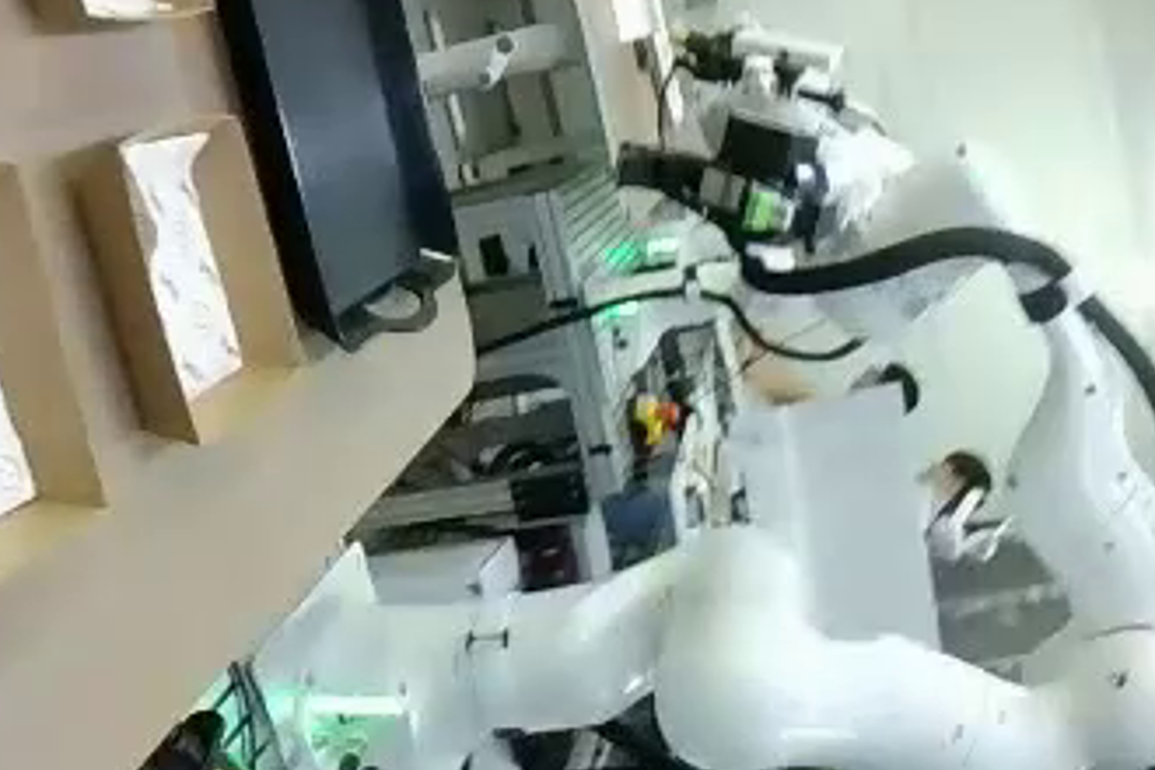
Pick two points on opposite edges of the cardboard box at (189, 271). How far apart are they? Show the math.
Actual size: about 15.2 cm
Endpoints: (152, 136), (233, 429)
Apparent size = sqrt((233 - 152)^2 + (429 - 136)^2) = 304 px
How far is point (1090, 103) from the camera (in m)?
4.29
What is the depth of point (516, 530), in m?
2.62
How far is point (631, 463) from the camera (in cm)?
261.4
